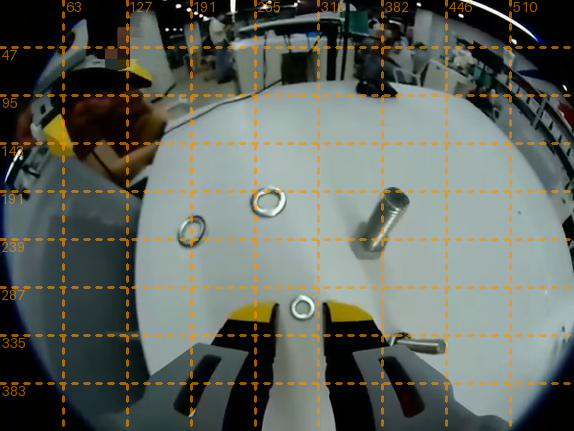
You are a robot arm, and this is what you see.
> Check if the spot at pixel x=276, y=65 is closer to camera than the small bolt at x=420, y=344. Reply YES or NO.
NO
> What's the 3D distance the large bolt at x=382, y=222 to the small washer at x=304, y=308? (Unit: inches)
Roughly 3.3 in
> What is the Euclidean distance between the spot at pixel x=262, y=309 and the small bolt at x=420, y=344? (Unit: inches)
Roughly 4.2 in
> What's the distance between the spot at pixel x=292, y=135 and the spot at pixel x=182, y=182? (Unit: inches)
Roughly 6.3 in
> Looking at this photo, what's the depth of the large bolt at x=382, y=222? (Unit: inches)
Roughly 4.4 in
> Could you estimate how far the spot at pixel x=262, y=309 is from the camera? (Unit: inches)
Roughly 3.6 in
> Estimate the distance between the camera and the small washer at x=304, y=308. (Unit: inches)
Roughly 5.3 in
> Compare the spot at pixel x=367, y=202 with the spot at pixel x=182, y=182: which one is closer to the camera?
The spot at pixel x=367, y=202
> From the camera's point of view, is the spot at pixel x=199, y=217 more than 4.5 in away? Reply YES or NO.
YES
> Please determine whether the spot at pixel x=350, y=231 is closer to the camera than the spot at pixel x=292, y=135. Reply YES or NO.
YES
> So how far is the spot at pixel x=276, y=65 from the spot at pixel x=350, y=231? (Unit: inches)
Roughly 78.3 in
